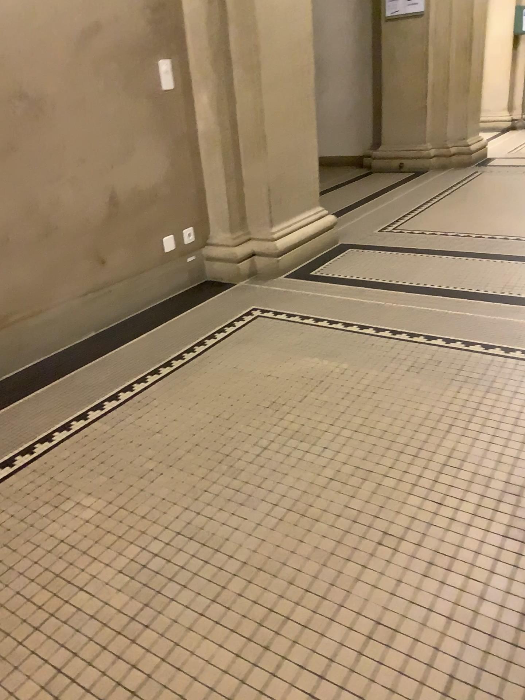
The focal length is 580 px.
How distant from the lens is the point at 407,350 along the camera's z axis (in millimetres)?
2471

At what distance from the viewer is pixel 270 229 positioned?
365cm

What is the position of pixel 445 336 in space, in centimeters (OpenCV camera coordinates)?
(81, -3, 256)

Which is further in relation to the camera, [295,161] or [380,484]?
[295,161]

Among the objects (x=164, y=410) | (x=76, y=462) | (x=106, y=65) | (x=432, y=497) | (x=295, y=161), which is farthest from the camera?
(x=295, y=161)

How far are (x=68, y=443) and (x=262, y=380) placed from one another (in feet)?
2.53

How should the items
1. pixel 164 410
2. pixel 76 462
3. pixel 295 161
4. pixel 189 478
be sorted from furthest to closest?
1. pixel 295 161
2. pixel 164 410
3. pixel 76 462
4. pixel 189 478

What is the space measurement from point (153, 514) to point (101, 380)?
942 millimetres

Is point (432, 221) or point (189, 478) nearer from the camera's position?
point (189, 478)

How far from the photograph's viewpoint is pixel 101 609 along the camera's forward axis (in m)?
1.37

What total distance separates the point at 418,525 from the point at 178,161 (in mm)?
2476

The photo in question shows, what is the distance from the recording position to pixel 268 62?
3.38 m

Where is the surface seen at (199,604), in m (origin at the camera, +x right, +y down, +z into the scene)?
(-0.14, 0.61, 1.35)

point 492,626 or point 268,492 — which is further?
point 268,492

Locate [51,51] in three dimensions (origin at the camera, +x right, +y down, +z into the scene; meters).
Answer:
(-0.92, -1.27, 2.55)

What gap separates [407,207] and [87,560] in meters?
4.18

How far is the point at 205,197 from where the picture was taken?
352 cm

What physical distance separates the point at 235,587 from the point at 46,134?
2.13 m

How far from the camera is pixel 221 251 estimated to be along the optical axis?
3521 millimetres

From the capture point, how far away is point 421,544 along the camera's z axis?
1463 mm

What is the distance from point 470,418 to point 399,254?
6.58 feet

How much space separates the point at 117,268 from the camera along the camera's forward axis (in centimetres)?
305

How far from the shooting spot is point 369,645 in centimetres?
122
